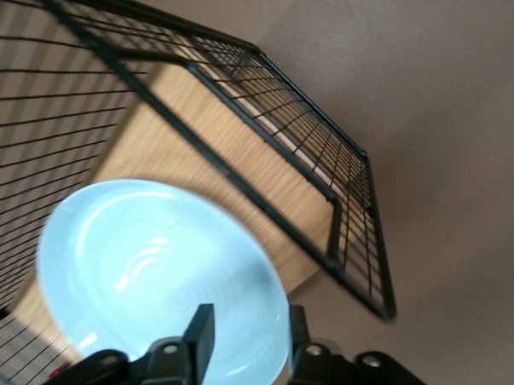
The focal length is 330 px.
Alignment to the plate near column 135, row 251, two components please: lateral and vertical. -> 7.4 cm left, 2.7 cm up
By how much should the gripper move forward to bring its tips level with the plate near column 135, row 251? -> about 4.1 cm
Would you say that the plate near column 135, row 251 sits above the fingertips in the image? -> yes
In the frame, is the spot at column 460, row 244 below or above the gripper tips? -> above
